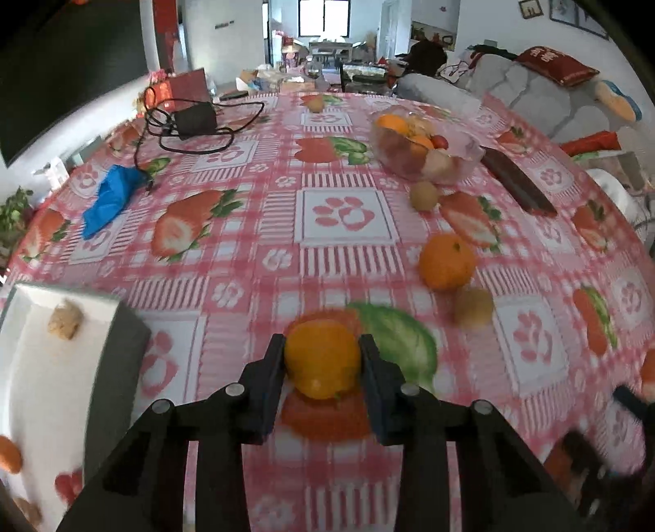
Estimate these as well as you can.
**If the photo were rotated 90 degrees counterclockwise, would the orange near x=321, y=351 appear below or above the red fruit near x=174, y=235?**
Above.

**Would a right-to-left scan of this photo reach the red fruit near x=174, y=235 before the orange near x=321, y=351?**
No.

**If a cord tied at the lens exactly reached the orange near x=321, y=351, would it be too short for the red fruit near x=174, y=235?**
Yes.

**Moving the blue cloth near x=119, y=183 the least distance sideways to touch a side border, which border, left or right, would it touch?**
Left.

